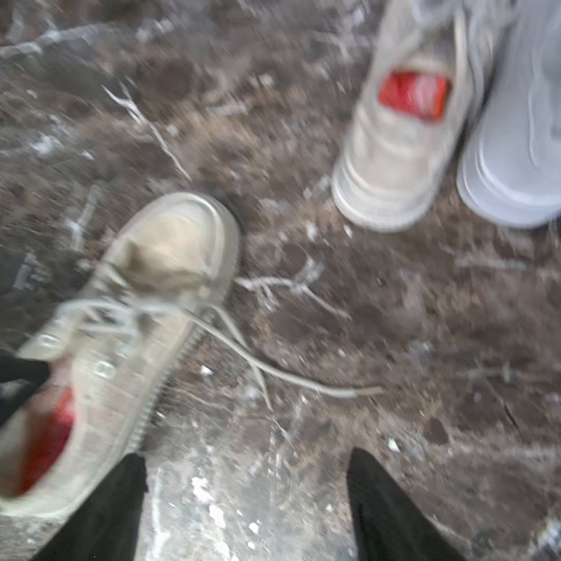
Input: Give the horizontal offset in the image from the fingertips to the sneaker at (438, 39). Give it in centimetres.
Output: 12.6 centimetres to the right.
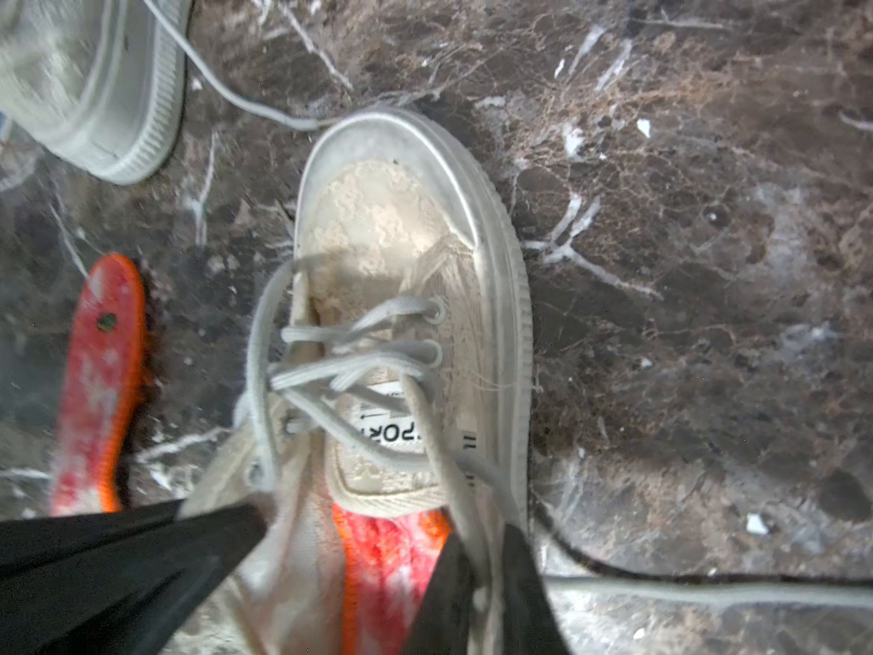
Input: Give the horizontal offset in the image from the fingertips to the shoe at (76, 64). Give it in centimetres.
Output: 22.7 centimetres to the left.
